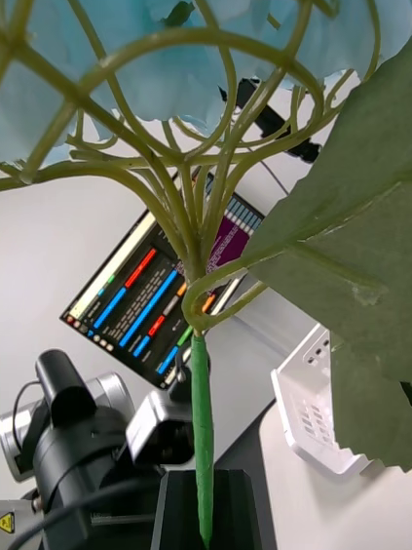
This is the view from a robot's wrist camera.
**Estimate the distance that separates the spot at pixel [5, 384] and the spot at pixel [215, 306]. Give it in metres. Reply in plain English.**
Around 1.37 meters, point to point.

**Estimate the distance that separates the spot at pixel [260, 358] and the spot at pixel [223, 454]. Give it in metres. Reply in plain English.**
Around 0.84 meters, point to point.

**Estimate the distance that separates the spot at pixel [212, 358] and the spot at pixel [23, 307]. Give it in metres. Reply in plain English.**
Around 1.20 meters, point to point.

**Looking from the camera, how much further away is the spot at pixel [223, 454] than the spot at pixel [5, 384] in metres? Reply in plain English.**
That's about 0.50 meters.

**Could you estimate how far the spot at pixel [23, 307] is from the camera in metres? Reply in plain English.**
About 2.21 meters from the camera.

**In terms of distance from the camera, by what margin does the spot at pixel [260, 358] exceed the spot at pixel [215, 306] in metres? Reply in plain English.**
Looks like 0.42 meters.

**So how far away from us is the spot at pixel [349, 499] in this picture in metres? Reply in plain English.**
I'd estimate 0.60 meters.

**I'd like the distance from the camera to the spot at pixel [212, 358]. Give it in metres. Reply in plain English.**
Approximately 2.50 meters.

